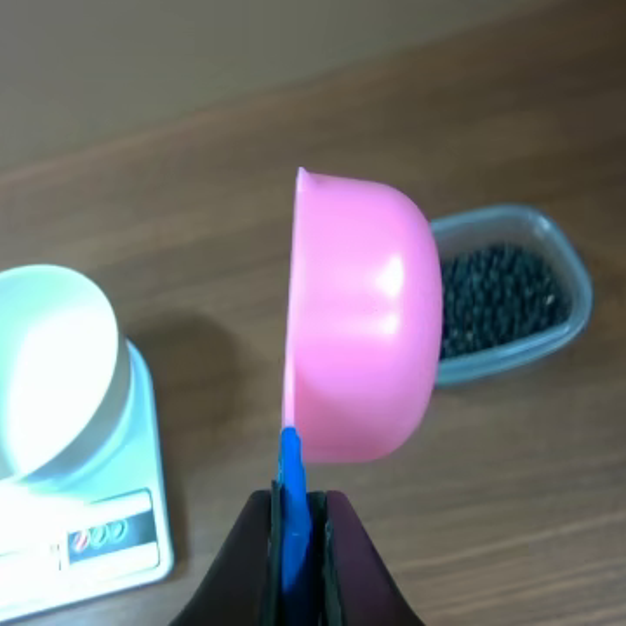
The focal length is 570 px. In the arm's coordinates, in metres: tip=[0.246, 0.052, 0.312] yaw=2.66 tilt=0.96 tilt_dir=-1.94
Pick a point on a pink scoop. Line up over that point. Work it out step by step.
Pink scoop: at (366, 268)
Where the gripper would land: (375, 605)
Offset right in the image ≈ 0.014 m
Offset up in the image ≈ 0.046 m
Image right, in the arm's axes = (cos(yaw), sin(yaw)) = (cos(2.66), sin(2.66)) = (-0.886, 0.463)
Image up, in the arm's axes = (-sin(yaw), cos(yaw)) = (-0.463, -0.886)
Move = offset right · image right + offset up · image up = 0.014 · (-0.886, 0.463) + 0.046 · (-0.463, -0.886) = (-0.034, -0.034) m
Target = tip + move = (0.246, 0.052) + (-0.034, -0.034) = (0.212, 0.018) m
Length of the move = √((-0.034)² + (-0.034)²) = 0.048 m
Already lined up (within 0.02 m)? 0.048 ≥ 0.02, so no
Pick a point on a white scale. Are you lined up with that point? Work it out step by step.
White scale: at (68, 539)
Where the gripper would land: (375, 605)
Offset right in the image ≈ -0.219 m
Offset up in the image ≈ 0.040 m
Image right, in the arm's axes = (cos(yaw), sin(yaw)) = (cos(2.66), sin(2.66)) = (-0.886, 0.463)
Image up, in the arm's axes = (-sin(yaw), cos(yaw)) = (-0.463, -0.886)
Move = offset right · image right + offset up · image up = -0.219 · (-0.886, 0.463) + 0.040 · (-0.463, -0.886) = (0.176, -0.137) m
Target = tip + move = (0.246, 0.052) + (0.176, -0.137) = (0.422, -0.085) m
Length of the move = √(0.176² + (-0.137)²) = 0.223 m
Lined up (within 0.02 m)? 0.223 ≥ 0.02, so no
